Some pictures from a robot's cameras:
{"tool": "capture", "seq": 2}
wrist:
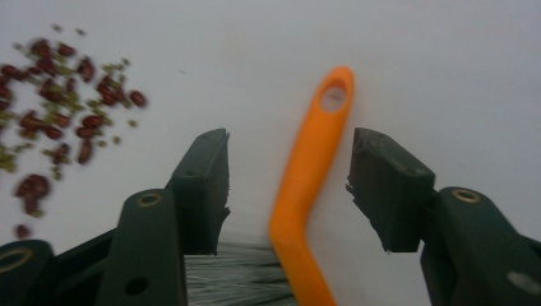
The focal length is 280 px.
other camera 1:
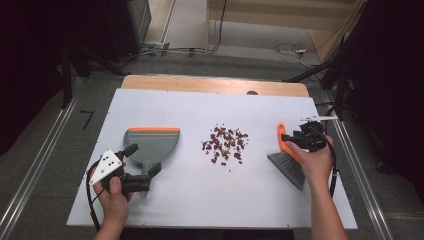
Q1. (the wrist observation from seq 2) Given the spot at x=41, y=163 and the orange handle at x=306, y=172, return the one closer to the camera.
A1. The orange handle at x=306, y=172 is the nearer one.

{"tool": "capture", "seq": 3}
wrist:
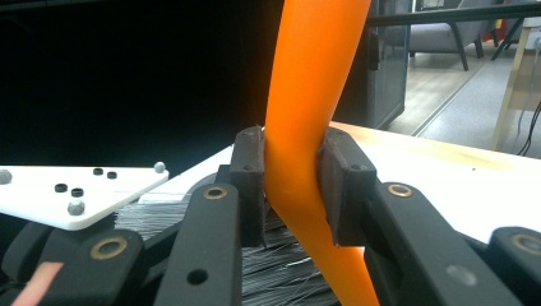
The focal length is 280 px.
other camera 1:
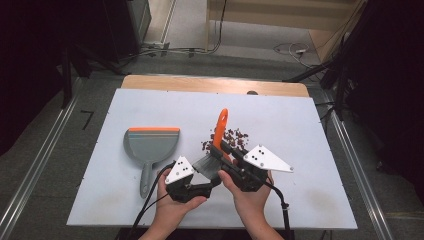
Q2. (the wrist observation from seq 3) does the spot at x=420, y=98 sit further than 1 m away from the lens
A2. Yes.

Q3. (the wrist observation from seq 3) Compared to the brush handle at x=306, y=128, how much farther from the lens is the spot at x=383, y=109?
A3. It's 1.671 m farther away.

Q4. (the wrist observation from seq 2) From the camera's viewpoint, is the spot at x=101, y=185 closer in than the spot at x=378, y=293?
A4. No.

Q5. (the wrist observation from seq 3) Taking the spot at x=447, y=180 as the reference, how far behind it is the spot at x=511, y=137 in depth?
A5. The gap is 1.058 m.

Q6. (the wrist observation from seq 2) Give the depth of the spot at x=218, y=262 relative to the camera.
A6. That's 0.151 m.

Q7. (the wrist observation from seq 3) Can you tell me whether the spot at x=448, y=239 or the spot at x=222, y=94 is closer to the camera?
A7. Closer: the spot at x=448, y=239

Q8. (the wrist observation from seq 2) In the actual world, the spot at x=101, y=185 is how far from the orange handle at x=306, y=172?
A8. About 0.129 m apart.

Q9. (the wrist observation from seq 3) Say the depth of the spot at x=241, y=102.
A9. That's 1.287 m.

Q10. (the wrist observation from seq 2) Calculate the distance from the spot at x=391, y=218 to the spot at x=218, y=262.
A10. Straight line: 0.103 m.

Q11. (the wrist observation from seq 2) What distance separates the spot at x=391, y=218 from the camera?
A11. Depth: 0.079 m.

